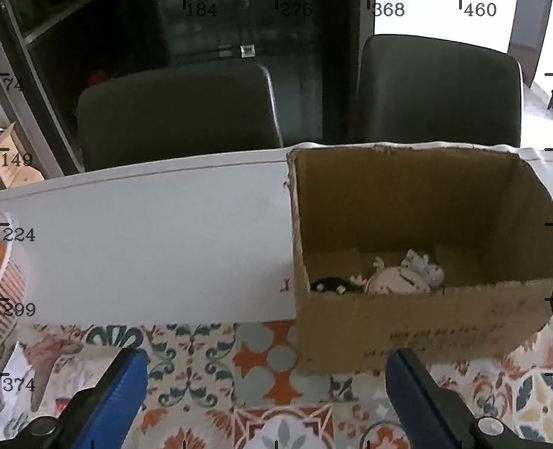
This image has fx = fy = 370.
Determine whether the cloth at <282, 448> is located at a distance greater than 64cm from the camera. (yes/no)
no
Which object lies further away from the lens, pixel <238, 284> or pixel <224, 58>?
pixel <224, 58>
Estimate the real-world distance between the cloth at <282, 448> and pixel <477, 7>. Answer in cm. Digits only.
150.9
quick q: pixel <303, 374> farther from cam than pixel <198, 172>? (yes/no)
no
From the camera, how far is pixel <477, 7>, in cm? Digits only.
106.5
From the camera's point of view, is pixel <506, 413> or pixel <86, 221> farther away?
pixel <86, 221>
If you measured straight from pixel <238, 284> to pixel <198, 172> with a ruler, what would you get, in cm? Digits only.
21.8
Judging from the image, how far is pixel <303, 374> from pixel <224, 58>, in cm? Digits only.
133.4
